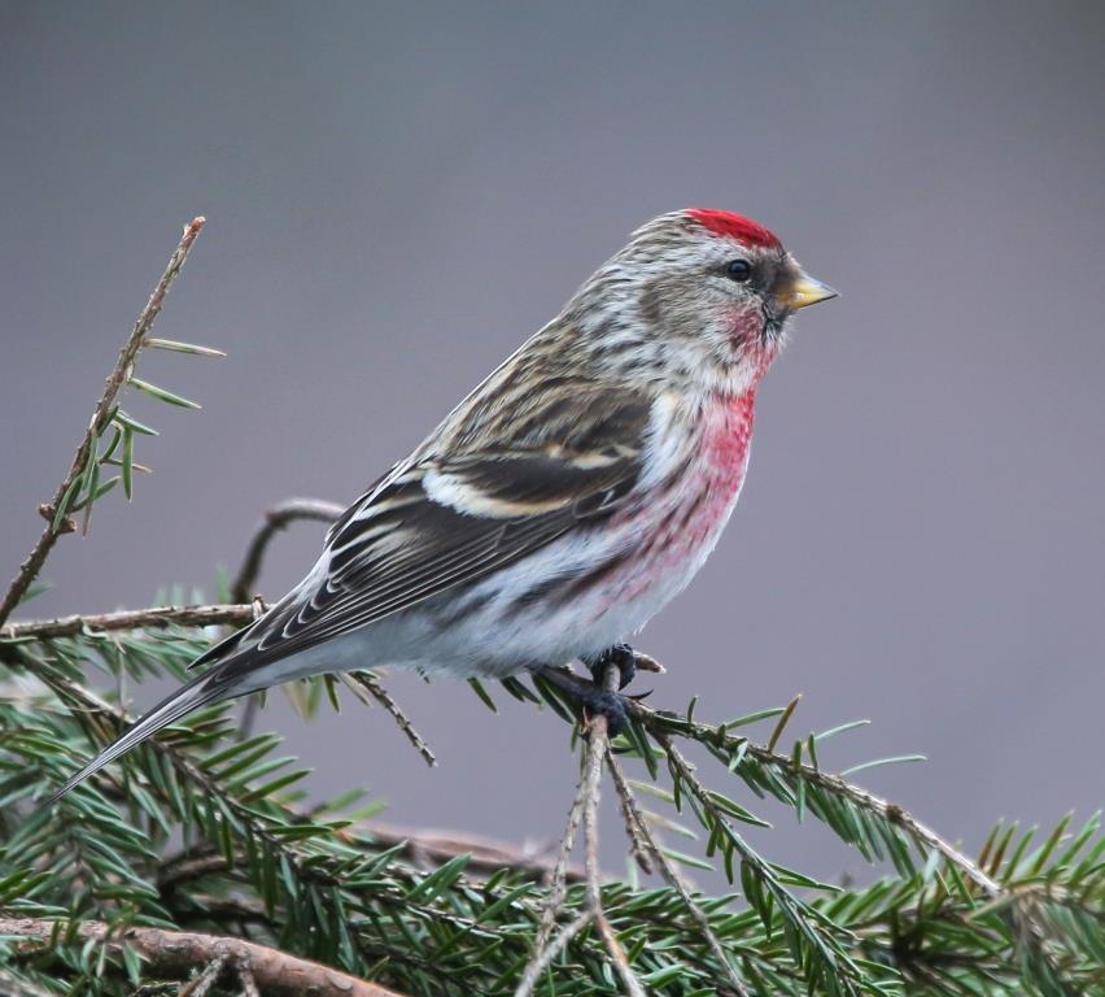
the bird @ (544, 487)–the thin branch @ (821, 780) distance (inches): 3
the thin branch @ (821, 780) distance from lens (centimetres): 23
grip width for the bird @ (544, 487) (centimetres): 4
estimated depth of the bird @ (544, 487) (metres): 0.30
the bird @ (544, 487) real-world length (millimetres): 131
